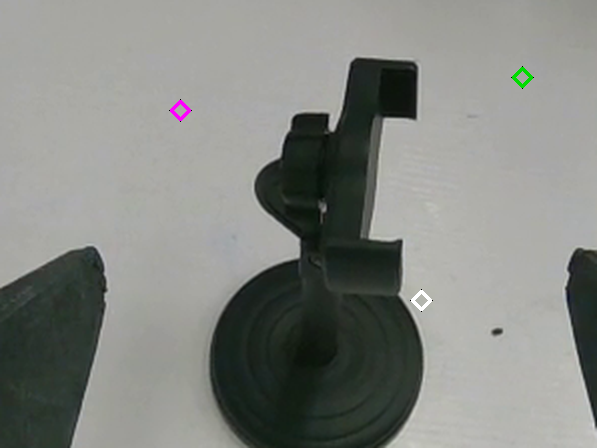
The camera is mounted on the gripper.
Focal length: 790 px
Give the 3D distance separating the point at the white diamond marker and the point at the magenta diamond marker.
Around 19.3 cm, point to point.
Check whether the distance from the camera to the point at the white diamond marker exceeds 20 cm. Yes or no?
yes
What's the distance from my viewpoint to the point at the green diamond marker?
The point at the green diamond marker sits about 51.7 cm away.
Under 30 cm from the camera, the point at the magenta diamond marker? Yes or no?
no
